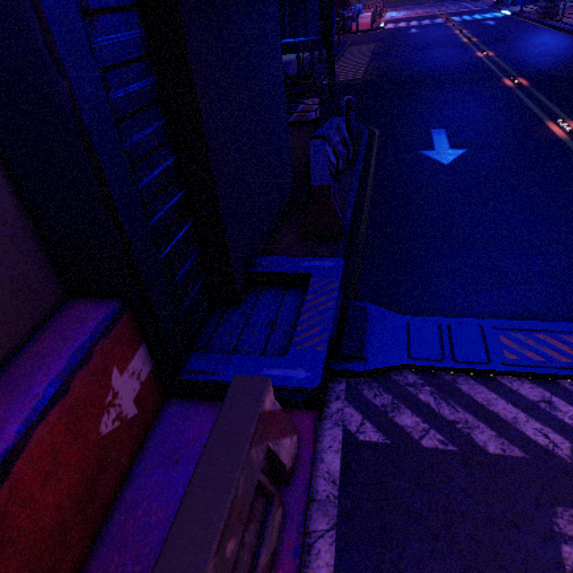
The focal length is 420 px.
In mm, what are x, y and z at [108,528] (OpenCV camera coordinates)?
(-1456, 1988, 3208)

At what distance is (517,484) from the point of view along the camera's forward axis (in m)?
3.34

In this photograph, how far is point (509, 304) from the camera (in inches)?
213

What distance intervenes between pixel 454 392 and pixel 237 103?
4219mm

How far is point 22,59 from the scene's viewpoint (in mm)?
2811

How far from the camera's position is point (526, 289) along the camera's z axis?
563 centimetres

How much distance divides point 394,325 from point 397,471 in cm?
199

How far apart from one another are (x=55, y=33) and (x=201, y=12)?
210cm

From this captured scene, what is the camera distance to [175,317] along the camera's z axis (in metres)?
4.18

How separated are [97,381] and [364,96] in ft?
53.8

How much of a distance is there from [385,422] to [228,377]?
1.63m

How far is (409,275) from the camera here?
244 inches

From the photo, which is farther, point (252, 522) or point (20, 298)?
point (20, 298)

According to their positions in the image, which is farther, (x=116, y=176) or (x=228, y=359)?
(x=228, y=359)

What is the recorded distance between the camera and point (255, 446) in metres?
2.90

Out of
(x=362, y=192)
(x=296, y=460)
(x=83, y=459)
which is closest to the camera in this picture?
(x=83, y=459)

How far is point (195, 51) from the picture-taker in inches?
169

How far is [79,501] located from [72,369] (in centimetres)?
100

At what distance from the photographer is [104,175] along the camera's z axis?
124 inches

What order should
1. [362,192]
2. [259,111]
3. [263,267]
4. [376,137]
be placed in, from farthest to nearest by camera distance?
[376,137], [362,192], [259,111], [263,267]

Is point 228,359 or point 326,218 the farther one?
point 326,218

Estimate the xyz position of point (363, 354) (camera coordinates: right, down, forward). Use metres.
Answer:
(0.87, 0.79, 4.70)

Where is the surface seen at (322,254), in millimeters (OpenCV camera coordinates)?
(557, -450, 6599)
